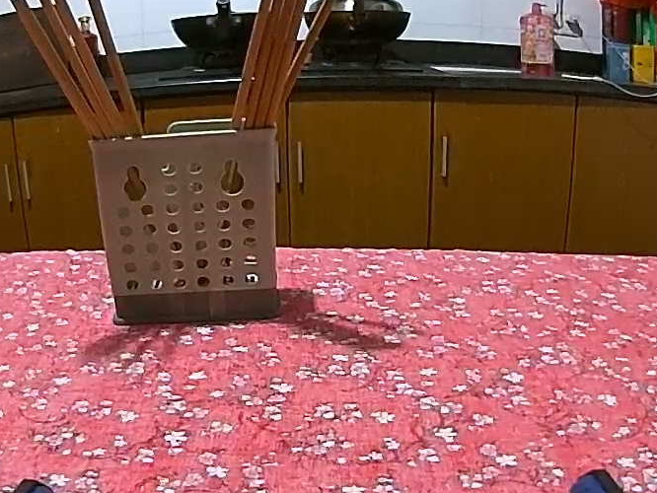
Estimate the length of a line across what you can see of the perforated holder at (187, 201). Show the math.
Real size ≈ 13.0 cm
Opposite edges: (101, 227), (276, 217)
Size in pixels = sqrt((276 - 101)^2 + (227 - 217)^2) = 175 px
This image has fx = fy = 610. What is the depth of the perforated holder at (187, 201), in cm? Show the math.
Distance = focal length * real size / size in pixels = 610 * 13.0 / 175 = 45.3 cm
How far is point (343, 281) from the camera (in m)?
0.536
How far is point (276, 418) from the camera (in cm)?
34.1
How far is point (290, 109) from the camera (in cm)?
152.6
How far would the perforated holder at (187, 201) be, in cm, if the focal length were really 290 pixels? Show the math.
Distance = focal length * real size / size in pixels = 290 * 13.0 / 175 = 21.5 cm
